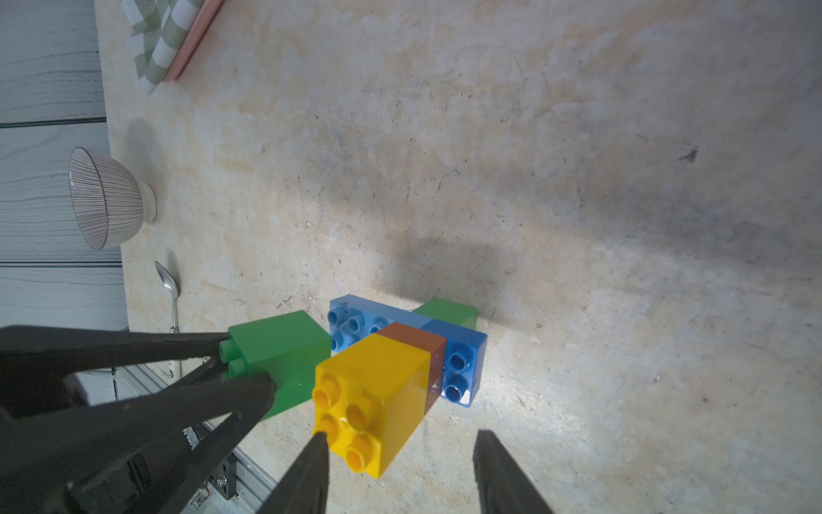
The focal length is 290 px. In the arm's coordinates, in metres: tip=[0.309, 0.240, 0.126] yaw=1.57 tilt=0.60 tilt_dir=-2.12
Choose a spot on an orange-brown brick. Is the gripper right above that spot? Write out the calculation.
Orange-brown brick: at (423, 339)
Going straight down, the gripper lands at: (465, 364)
Gap right in the picture ≈ -0.017 m
Gap up in the picture ≈ 0.014 m
Picture right, in the arm's axes = (cos(yaw), sin(yaw)) = (cos(1.57), sin(1.57)) = (0.001, 1.000)
Picture up, in the arm's axes = (-sin(yaw), cos(yaw)) = (-1.000, 0.001)
Move = gap right · picture right + gap up · picture up = -0.017 · (0.001, 1.000) + 0.014 · (-1.000, 0.001) = (-0.014, -0.017) m
Target = tip + move = (0.309, 0.240) + (-0.014, -0.017) = (0.295, 0.223) m
Length of the move = √((-0.014)² + (-0.017)²) = 0.022 m
Lined up (within 0.02 m)? 0.022 ≥ 0.02, so no
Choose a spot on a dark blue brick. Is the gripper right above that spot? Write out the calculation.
Dark blue brick: at (458, 356)
Going straight down, the gripper lands at: (465, 364)
Gap right in the picture ≈ -0.004 m
Gap up in the picture ≈ 0.004 m
Picture right, in the arm's axes = (cos(yaw), sin(yaw)) = (cos(1.57), sin(1.57)) = (0.001, 1.000)
Picture up, in the arm's axes = (-sin(yaw), cos(yaw)) = (-1.000, 0.001)
Move = gap right · picture right + gap up · picture up = -0.004 · (0.001, 1.000) + 0.004 · (-1.000, 0.001) = (-0.004, -0.004) m
Target = tip + move = (0.309, 0.240) + (-0.004, -0.004) = (0.305, 0.236) m
Length of the move = √((-0.004)² + (-0.004)²) = 0.006 m
Lined up (within 0.02 m)? 0.006 < 0.02, so yes
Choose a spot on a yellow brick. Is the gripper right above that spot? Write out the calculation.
Yellow brick: at (378, 369)
Going straight down, the gripper lands at: (465, 364)
Gap right in the picture ≈ -0.020 m
Gap up in the picture ≈ 0.013 m
Picture right, in the arm's axes = (cos(yaw), sin(yaw)) = (cos(1.57), sin(1.57)) = (0.001, 1.000)
Picture up, in the arm's axes = (-sin(yaw), cos(yaw)) = (-1.000, 0.001)
Move = gap right · picture right + gap up · picture up = -0.020 · (0.001, 1.000) + 0.013 · (-1.000, 0.001) = (-0.013, -0.020) m
Target = tip + move = (0.309, 0.240) + (-0.013, -0.020) = (0.296, 0.220) m
Length of the move = √((-0.013)² + (-0.020)²) = 0.024 m
Lined up (within 0.02 m)? 0.024 ≥ 0.02, so no
